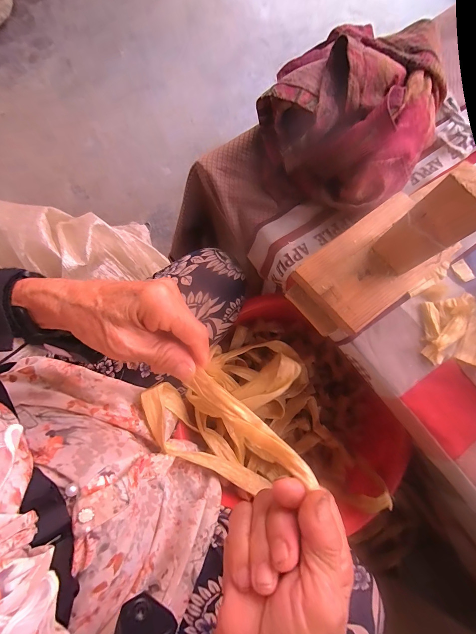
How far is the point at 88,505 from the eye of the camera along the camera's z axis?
0.22 metres

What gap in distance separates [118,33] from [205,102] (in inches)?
16.13

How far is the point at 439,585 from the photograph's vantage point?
610 millimetres

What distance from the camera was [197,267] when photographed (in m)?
0.35

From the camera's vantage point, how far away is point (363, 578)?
29.5 centimetres

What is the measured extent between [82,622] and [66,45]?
137.2 centimetres

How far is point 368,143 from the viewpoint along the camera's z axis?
265mm

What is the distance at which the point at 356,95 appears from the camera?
0.27m

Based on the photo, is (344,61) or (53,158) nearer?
(344,61)

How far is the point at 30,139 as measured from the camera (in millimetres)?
802

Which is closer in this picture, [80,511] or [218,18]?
[80,511]

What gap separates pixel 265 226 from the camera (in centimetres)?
33.9

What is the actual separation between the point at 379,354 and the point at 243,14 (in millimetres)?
1229

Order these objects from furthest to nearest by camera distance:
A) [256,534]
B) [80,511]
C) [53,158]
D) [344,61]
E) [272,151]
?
[53,158] → [272,151] → [344,61] → [80,511] → [256,534]

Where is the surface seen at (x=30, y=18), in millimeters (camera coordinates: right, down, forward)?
(-681, -983, 921)

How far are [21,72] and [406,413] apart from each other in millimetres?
1346

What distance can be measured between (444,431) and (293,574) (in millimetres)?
225

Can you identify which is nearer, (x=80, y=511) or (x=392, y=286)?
(x=80, y=511)

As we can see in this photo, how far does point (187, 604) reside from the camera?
0.27 meters

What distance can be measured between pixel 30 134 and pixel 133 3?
623 mm

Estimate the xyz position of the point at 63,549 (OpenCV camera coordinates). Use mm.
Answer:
(-134, 177, 214)

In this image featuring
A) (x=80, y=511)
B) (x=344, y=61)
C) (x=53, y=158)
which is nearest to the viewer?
(x=80, y=511)

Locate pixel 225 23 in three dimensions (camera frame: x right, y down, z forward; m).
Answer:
(-0.042, -0.974, 0.930)
